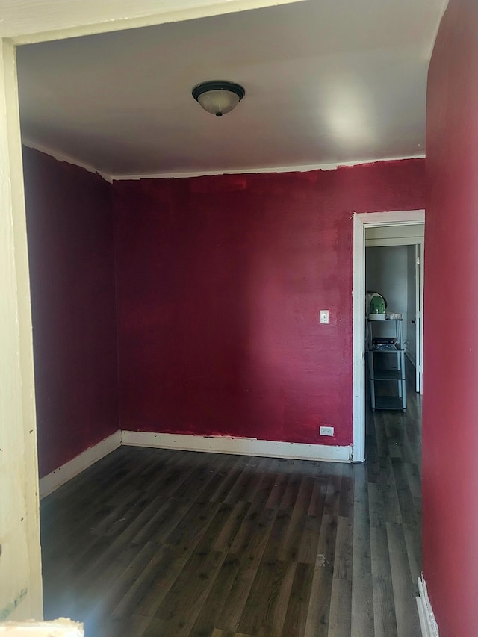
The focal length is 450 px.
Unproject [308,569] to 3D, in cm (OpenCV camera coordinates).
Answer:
(35, 126, 225)

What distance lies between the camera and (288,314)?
3625 millimetres

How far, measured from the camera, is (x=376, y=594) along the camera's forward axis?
207 cm

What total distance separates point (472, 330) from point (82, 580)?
212cm

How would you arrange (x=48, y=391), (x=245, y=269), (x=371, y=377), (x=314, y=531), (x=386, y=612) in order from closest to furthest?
(x=386, y=612)
(x=314, y=531)
(x=48, y=391)
(x=245, y=269)
(x=371, y=377)

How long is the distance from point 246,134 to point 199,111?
1.51 ft

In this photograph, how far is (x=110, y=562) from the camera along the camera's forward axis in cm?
232

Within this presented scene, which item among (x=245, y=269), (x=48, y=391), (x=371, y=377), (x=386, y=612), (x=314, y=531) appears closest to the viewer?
(x=386, y=612)

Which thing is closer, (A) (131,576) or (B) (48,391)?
(A) (131,576)

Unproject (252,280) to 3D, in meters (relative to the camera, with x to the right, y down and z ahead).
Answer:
(0.11, -0.31, 3.68)

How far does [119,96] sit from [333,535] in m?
2.58

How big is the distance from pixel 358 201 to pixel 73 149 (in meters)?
2.08

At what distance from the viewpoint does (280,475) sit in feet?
11.1

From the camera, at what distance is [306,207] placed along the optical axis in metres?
3.52

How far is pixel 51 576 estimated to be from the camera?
222 centimetres

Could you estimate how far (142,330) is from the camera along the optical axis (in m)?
3.96

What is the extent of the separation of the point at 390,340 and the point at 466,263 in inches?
177

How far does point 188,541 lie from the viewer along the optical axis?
252 cm

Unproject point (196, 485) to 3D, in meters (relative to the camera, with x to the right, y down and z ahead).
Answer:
(-0.30, 1.20, 3.24)

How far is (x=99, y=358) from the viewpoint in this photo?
3.72 m

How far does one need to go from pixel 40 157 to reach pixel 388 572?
320 centimetres

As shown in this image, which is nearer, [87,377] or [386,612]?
[386,612]

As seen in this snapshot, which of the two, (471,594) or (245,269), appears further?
(245,269)
